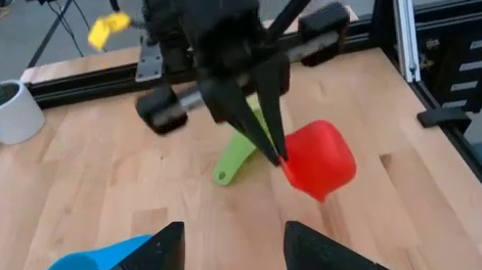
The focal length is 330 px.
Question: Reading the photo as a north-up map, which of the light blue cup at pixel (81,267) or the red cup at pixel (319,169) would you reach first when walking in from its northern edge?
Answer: The red cup

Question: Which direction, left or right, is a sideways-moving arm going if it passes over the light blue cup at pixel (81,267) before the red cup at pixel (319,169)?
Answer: Right

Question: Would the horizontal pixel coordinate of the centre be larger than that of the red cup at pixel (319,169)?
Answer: No

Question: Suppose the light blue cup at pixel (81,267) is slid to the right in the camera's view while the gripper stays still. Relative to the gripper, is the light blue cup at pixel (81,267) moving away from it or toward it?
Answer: Toward it

